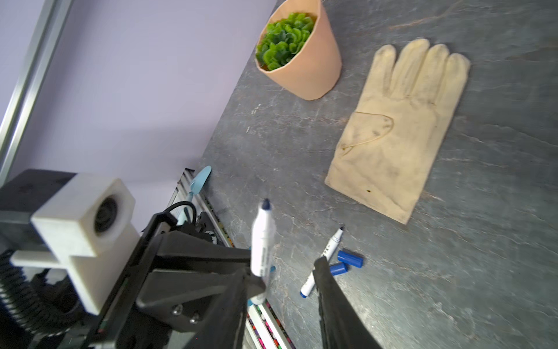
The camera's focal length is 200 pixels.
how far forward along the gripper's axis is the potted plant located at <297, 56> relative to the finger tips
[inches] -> 10.7 in
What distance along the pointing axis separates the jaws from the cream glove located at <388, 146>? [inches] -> 8.4 in
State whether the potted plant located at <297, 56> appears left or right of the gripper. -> right
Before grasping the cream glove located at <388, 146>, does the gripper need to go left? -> no
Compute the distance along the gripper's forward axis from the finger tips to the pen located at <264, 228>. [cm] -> 2.2 cm
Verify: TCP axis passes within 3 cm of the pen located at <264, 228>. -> yes
